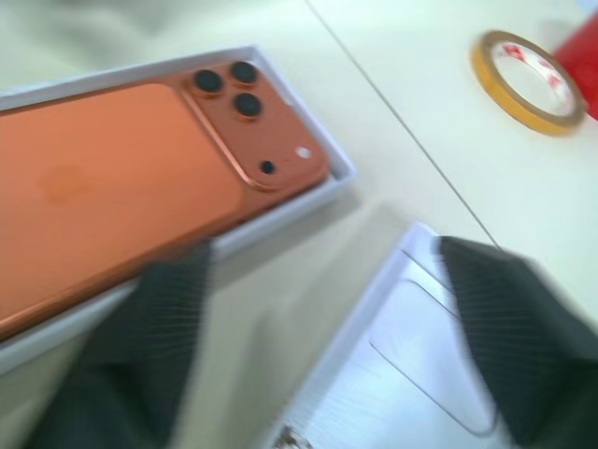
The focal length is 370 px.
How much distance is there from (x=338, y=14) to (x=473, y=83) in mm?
130

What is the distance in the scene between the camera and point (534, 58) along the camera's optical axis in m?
0.348

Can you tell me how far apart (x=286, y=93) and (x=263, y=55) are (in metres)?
0.030

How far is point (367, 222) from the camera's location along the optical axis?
207 mm

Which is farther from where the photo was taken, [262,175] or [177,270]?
[262,175]

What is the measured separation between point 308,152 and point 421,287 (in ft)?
0.305

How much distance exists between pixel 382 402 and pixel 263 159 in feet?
0.391

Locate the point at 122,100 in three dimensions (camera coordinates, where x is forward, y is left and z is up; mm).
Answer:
(160, 75, 54)

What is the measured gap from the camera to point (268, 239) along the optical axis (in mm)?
179

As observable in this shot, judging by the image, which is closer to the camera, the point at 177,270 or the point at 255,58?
the point at 177,270

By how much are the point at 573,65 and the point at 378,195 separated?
27.0 centimetres

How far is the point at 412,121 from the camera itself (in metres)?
0.263

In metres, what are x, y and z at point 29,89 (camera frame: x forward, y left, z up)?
(0.148, 0.108, 0.055)

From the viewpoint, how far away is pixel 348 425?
15.0cm

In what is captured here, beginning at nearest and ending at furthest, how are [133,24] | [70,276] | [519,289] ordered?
[519,289]
[70,276]
[133,24]

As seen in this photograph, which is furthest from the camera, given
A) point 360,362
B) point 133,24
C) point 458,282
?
point 133,24

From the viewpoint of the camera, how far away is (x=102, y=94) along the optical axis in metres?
0.157

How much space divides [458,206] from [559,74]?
0.216 m

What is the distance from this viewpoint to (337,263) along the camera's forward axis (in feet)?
0.613

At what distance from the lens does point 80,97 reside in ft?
0.511

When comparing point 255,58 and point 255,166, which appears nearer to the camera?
point 255,166

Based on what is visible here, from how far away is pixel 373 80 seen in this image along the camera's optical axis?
0.271m

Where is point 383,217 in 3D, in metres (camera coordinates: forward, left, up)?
(0.213, -0.052, 0.004)
